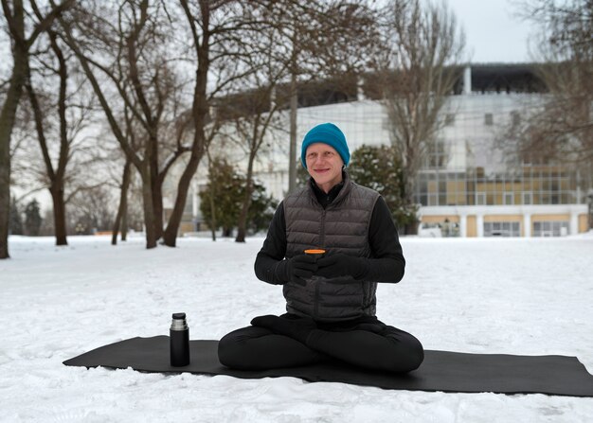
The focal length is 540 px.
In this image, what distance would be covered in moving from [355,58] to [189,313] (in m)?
7.46

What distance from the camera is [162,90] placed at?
66.8ft

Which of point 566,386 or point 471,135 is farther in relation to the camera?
point 471,135

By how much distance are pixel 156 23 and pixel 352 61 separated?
5125 mm

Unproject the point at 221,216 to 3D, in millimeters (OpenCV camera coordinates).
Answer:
(-4834, 304, 34562)

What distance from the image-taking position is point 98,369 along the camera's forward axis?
3650 mm

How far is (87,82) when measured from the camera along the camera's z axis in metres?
24.6

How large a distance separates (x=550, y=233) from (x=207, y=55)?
44399 mm

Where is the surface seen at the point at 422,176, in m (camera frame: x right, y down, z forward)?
(12.08, -3.35, 51.44)

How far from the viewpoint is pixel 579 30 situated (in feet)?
51.8

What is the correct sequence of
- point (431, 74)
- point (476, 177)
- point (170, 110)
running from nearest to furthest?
1. point (170, 110)
2. point (431, 74)
3. point (476, 177)

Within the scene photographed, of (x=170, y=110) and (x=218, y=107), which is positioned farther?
(x=170, y=110)

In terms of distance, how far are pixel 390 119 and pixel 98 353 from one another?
98.2 ft

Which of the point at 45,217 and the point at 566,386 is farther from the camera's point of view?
the point at 45,217

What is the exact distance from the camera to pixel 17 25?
13.5 metres

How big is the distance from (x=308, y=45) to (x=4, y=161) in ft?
25.4

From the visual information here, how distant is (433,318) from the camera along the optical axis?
5.56 meters

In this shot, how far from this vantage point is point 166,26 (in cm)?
1378

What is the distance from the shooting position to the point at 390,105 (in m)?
31.8

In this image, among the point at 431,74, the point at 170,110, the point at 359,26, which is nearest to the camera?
the point at 359,26

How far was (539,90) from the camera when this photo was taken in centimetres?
3619

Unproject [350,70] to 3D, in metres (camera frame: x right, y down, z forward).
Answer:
(1.18, -3.07, 11.70)

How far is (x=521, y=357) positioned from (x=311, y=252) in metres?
1.86
